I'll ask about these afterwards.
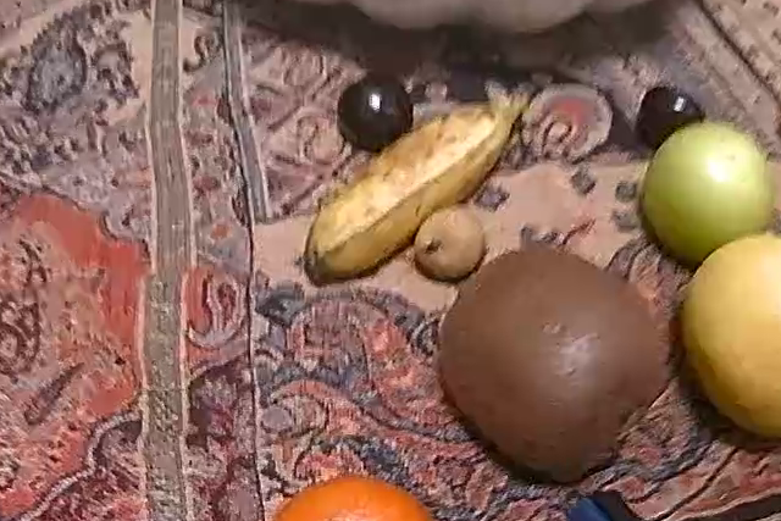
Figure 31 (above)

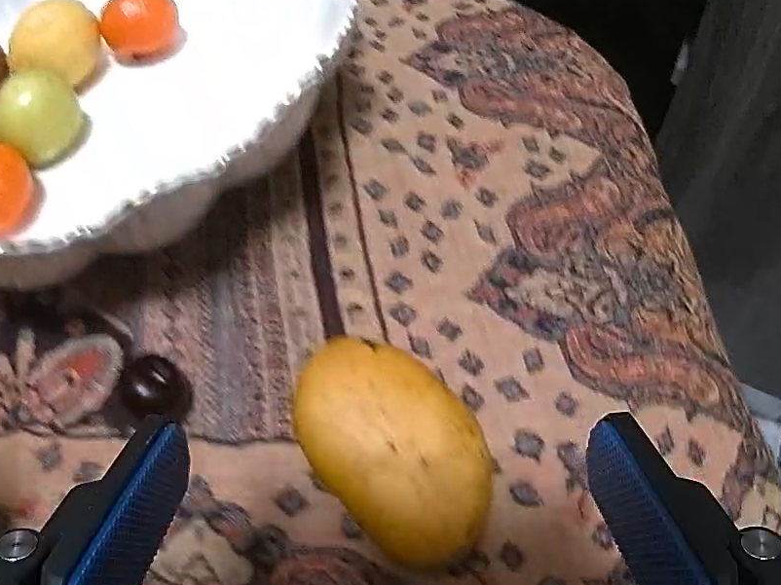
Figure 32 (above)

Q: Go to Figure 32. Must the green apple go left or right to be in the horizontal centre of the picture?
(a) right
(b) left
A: (a) right
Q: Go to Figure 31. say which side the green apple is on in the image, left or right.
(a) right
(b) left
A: (a) right
